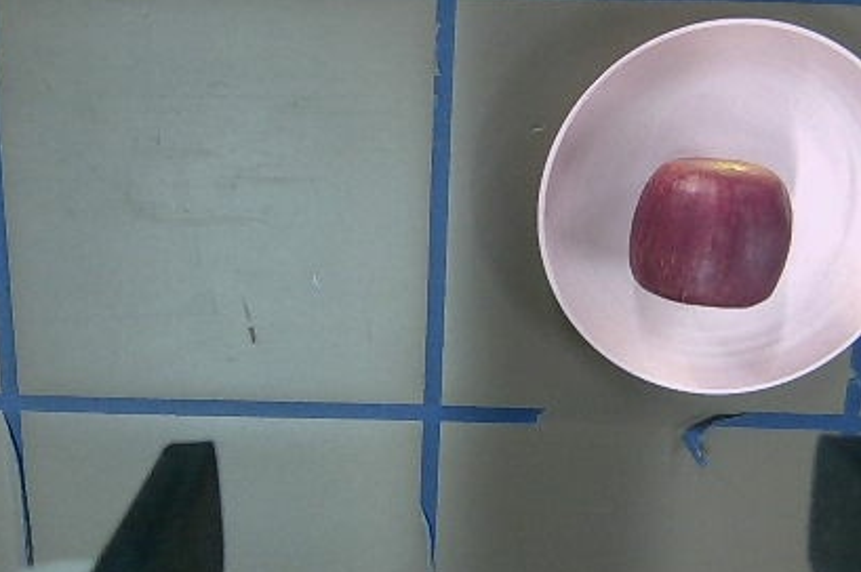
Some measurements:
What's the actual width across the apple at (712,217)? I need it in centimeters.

~7.4 centimeters

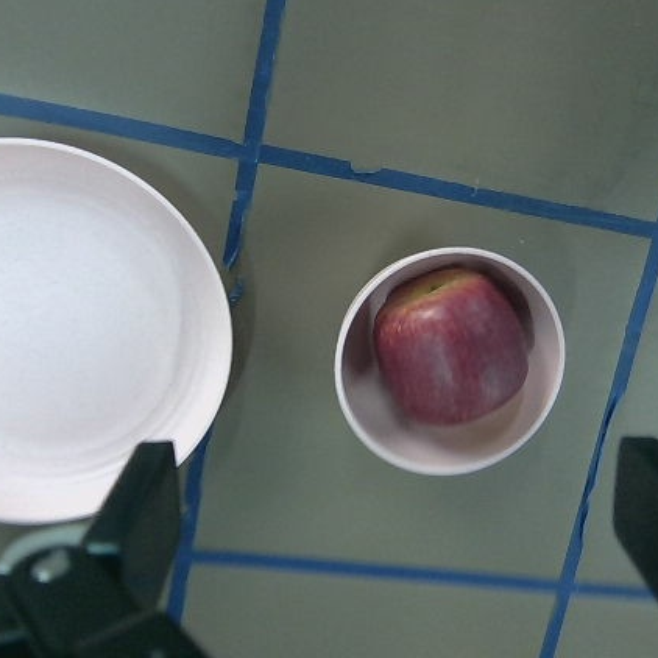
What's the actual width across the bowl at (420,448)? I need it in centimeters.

~11.7 centimeters

